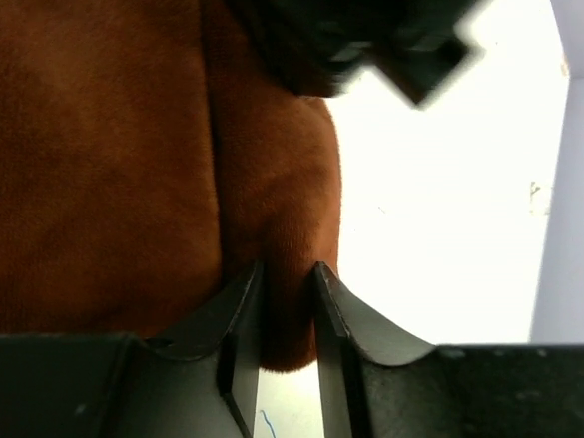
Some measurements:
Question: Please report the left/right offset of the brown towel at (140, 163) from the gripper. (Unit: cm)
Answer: Left by 4.8 centimetres

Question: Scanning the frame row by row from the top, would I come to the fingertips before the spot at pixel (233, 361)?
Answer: Yes

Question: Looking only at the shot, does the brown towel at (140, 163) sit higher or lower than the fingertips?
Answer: Higher

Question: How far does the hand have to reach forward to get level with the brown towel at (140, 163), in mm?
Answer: About 15 millimetres

